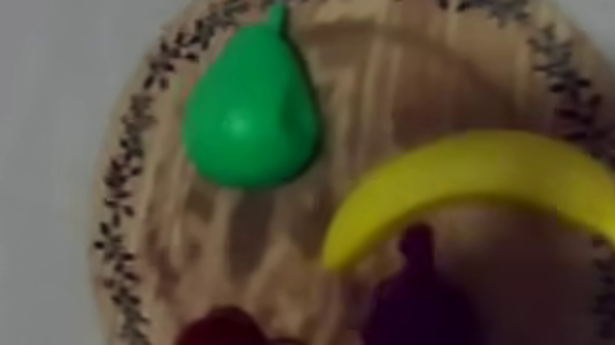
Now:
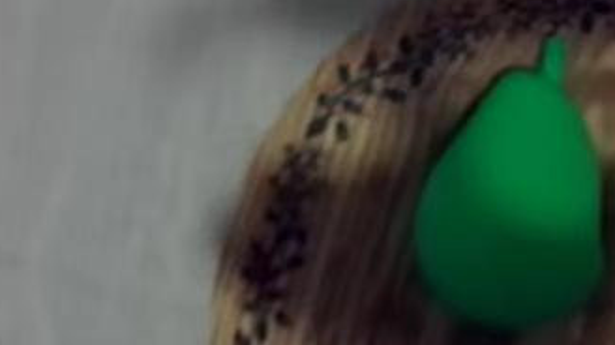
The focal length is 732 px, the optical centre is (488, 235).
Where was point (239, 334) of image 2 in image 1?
[103, 224]
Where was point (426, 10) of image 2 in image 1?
[211, 1]
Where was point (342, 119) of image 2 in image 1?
[163, 75]
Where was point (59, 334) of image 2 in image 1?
[0, 245]
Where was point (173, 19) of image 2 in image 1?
[75, 28]
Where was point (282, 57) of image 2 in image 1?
[135, 44]
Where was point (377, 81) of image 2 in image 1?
[183, 50]
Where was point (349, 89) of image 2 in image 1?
[167, 56]
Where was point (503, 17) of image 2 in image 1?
out of view
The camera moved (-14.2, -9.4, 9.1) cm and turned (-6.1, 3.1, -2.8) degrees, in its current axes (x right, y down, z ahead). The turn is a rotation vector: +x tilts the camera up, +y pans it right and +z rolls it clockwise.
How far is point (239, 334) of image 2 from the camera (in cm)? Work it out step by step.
In image 1: (103, 224)
Lens distortion: too large to triangulate
Depth ~ 26.7 cm
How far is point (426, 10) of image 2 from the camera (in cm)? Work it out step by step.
In image 1: (211, 1)
Lens distortion: too large to triangulate
Depth ~ 25.0 cm
